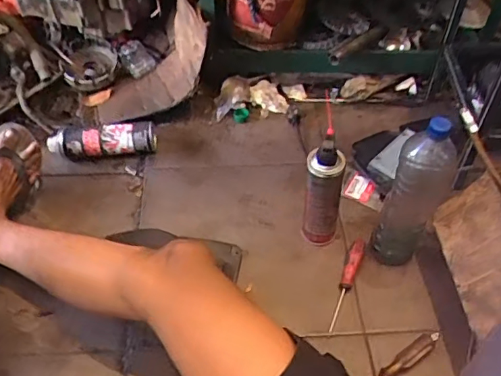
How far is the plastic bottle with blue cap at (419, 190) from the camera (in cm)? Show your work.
Edges: (443, 116), (394, 265)
Real size ≈ 25.8 cm
Size in pixels = √((443 − 394)² + (265 − 116)²) = 157 px
Focal length ≈ 520 px
Depth = focal length × real size ÷ size in pixels = 520 × 25.8 ÷ 157 = 85.5 cm
